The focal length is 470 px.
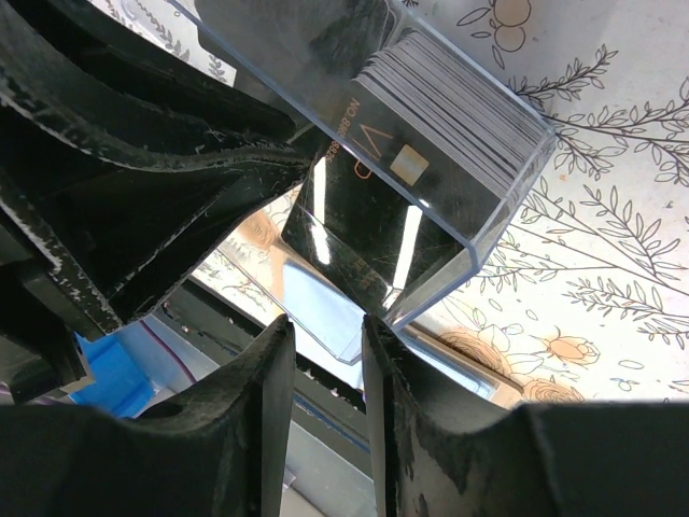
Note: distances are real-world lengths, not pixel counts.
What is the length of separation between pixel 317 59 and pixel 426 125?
0.04 metres

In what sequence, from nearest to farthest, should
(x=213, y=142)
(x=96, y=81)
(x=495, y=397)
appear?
1. (x=96, y=81)
2. (x=213, y=142)
3. (x=495, y=397)

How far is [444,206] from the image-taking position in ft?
0.38

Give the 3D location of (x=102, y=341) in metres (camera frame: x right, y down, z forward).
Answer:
(-0.410, 0.141, 0.771)

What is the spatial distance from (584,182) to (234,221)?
0.361 feet

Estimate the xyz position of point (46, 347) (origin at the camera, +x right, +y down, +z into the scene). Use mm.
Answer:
(-71, 21, 108)

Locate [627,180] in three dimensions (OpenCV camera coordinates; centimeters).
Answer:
(8.4, -2.3, 14.0)

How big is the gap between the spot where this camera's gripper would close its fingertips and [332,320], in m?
0.14

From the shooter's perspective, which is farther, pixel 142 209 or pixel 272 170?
pixel 272 170

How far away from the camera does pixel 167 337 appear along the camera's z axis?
577 millimetres

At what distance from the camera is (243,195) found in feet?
0.45

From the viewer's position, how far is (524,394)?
0.23 metres

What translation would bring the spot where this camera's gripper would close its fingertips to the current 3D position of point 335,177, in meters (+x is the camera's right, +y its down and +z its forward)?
(0.002, -0.047, 0.007)

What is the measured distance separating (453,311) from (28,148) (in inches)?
7.32

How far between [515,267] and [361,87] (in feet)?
0.33

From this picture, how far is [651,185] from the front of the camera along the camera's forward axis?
0.447ft

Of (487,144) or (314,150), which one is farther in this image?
(314,150)

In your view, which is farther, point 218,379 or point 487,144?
point 487,144

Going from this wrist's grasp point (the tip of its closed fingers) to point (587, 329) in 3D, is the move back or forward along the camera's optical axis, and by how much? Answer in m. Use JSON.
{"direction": "forward", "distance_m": 0.034}

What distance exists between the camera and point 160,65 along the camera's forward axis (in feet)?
0.36

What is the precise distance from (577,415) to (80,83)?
0.265ft

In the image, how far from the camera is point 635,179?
138mm

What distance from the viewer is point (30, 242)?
80 mm

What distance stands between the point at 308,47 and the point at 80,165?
79 millimetres

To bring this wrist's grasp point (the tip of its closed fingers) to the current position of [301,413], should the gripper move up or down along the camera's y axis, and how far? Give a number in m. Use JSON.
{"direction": "down", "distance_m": 0.129}

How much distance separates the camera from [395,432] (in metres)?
0.07

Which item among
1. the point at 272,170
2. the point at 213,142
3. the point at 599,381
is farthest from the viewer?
the point at 599,381
